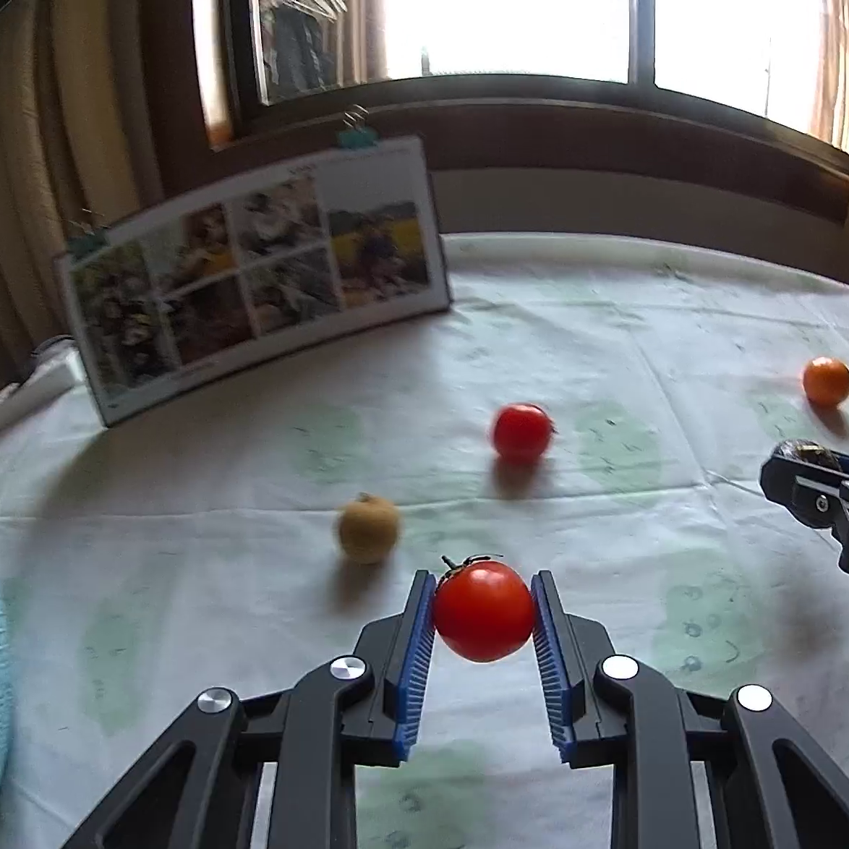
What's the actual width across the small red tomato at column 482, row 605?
2.5 cm.

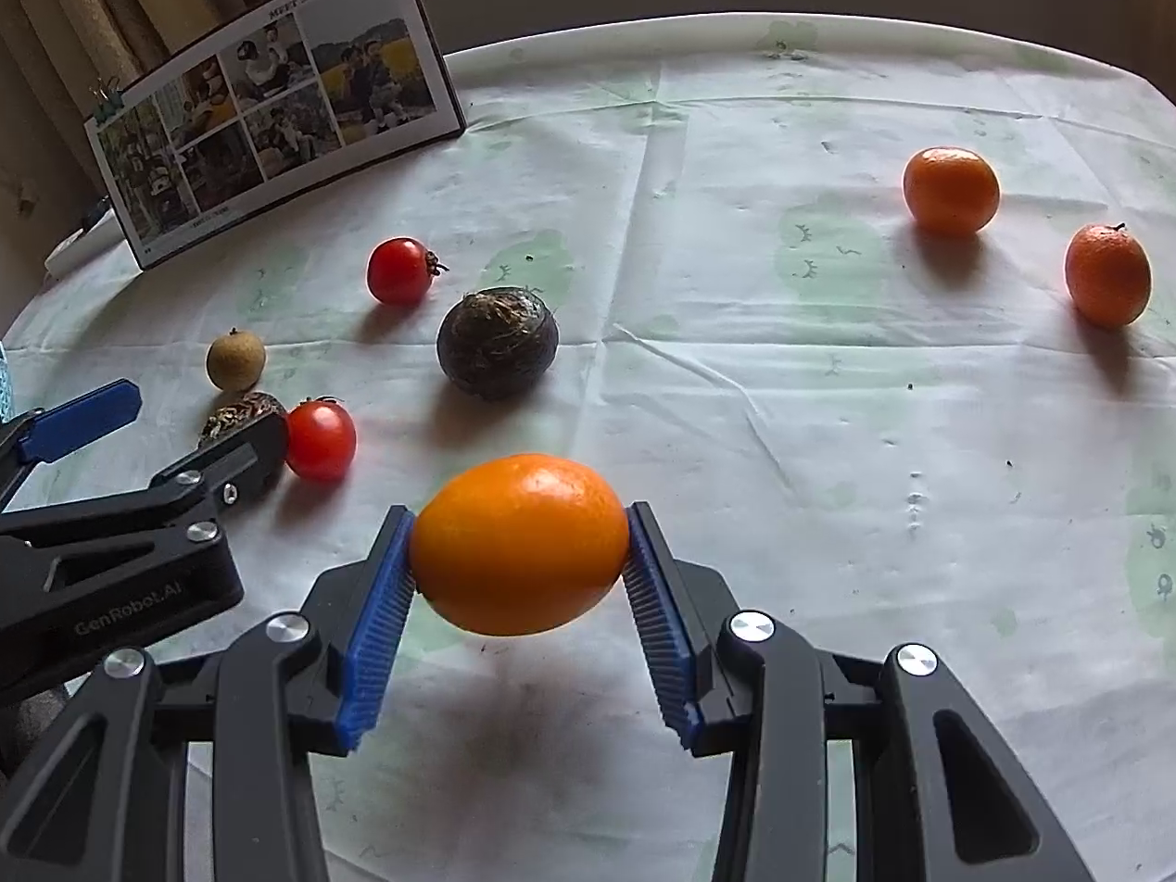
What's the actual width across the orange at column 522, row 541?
4.2 cm.

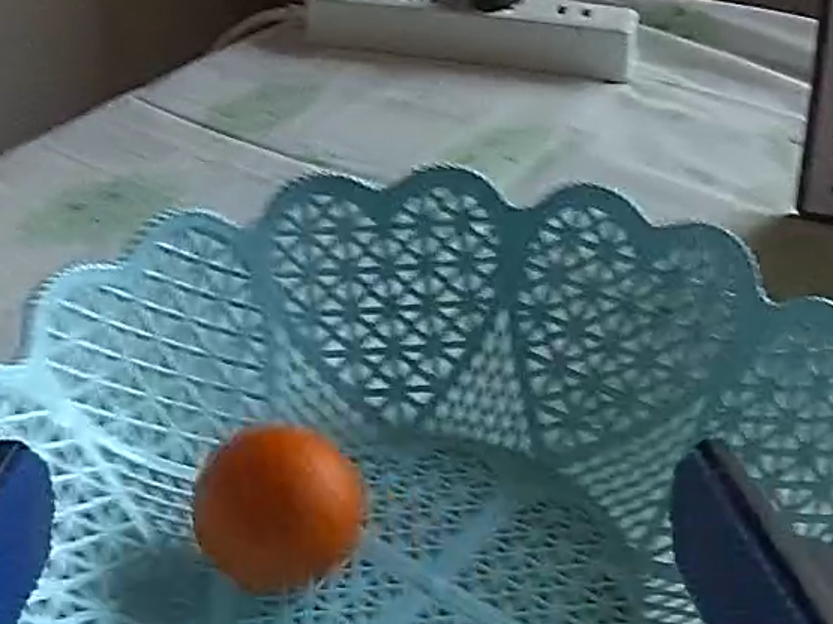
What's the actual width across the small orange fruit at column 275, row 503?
3.8 cm.

